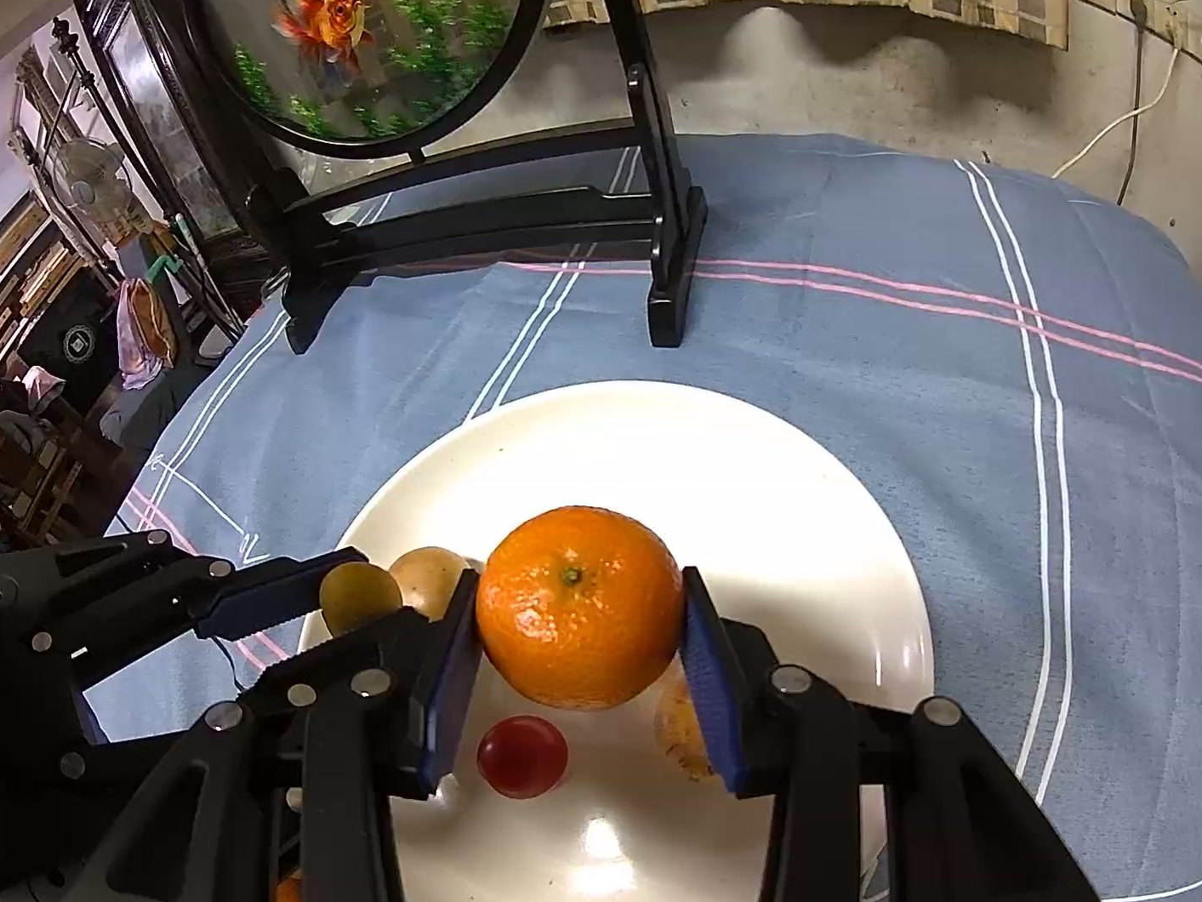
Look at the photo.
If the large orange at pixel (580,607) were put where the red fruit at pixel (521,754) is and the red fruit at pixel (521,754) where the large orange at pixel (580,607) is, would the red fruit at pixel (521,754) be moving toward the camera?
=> yes
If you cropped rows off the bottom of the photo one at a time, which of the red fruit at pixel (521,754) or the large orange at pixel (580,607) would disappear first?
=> the red fruit
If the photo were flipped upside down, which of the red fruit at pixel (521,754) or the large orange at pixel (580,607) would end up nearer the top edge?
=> the red fruit
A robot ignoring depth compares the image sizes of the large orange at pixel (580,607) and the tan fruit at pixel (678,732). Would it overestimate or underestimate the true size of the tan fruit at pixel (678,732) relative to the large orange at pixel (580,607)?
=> underestimate
